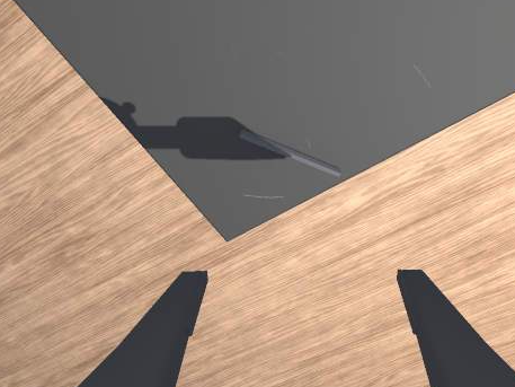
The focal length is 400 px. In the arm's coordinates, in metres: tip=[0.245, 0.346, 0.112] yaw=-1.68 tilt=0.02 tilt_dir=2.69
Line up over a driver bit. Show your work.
Driver bit: at (290, 152)
Spot straight below the gripper: (303, 168)
Offset right in the picture ≈ -0.005 m
Offset up in the picture ≈ 0.010 m
Picture right, in the arm's axes = (cos(yaw), sin(yaw)) = (cos(-1.68), sin(-1.68)) = (-0.109, -0.994)
Picture up, in the arm's axes = (-sin(yaw), cos(yaw)) = (0.994, -0.109)
Move = offset right × picture right + offset up × picture up = -0.005 × (-0.109, -0.994) + 0.010 × (0.994, -0.109) = (0.010, 0.004) m
Target = tip + move = (0.245, 0.346) + (0.010, 0.004) = (0.255, 0.350) m
Distance to move = √(0.010² + 0.004²) = 0.011 m
Lined up already (within 0.02 m)? 0.011 < 0.02, so yes
